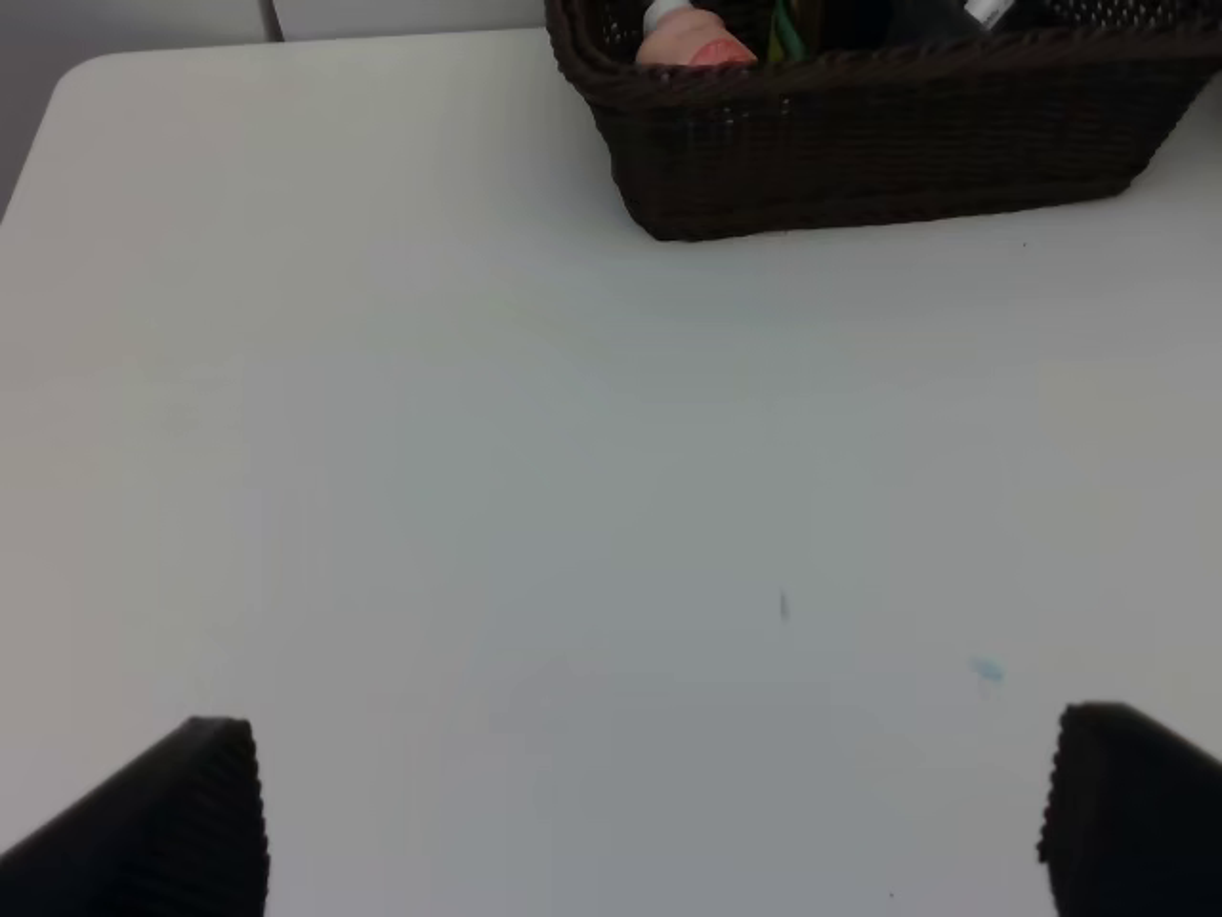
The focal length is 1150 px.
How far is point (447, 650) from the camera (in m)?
0.395
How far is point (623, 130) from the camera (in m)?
0.449
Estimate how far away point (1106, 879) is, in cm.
10.3
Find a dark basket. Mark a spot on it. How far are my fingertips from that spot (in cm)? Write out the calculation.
Where the fingertips would meet: pixel (653, 747), depth ≈ 12.4 cm
Dark basket: pixel (877, 134), depth ≈ 46.2 cm
Forward = object depth - fingertip depth = 46.2 - 12.4 = 33.8 cm
Right of the fingertips ≈ 9.8 cm
Down from the fingertips ≈ -16.1 cm
Distance = √(forward² + right² + down²) = √(33.8² + 9.8² + (-16.1)²) = 38.7 cm
